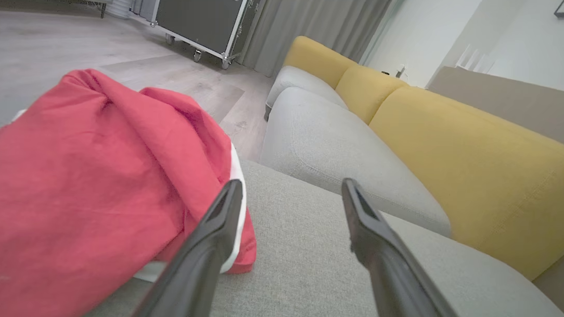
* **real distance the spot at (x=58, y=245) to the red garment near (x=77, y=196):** 2.8 cm
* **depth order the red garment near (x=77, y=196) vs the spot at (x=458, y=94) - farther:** The spot at (x=458, y=94)
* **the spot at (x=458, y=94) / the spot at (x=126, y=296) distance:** 178.4 cm
